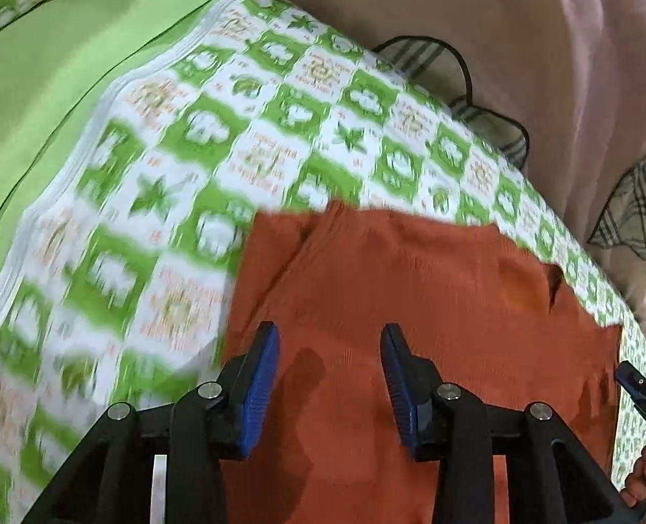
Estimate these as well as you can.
What's the distance from my viewpoint to pixel (503, 334)?
A) 0.14 m B) 0.21 m
=> B
Taking depth into account, what's the distance between pixel (352, 470) and pixel (503, 334)?
A) 0.04 m B) 0.15 m C) 0.07 m
=> B
Estimate depth: pixel (352, 470).
A) 0.14 m B) 0.23 m C) 0.36 m D) 0.09 m
=> A
Depth reading at pixel (259, 220)?
A) 0.26 m B) 0.16 m
=> B
How far is pixel (135, 125) from where the picture was taken?
A) 0.14 m B) 0.20 m C) 0.07 m D) 0.10 m
=> A
